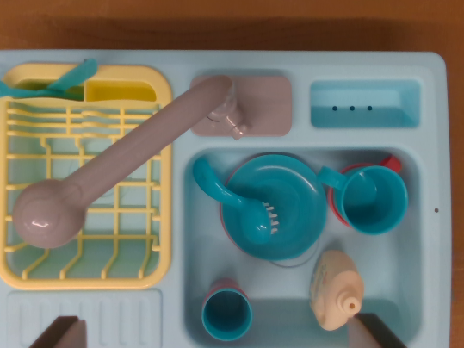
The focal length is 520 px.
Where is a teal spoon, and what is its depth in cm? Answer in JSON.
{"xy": [259, 222], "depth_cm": 46.0}
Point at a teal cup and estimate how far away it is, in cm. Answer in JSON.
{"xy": [370, 195], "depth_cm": 47.9}
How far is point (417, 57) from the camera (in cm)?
45.5
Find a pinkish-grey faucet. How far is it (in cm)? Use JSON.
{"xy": [51, 208], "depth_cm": 24.0}
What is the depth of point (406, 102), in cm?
47.0
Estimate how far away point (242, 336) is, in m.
0.46
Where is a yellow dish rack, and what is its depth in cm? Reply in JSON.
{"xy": [46, 136], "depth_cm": 47.5}
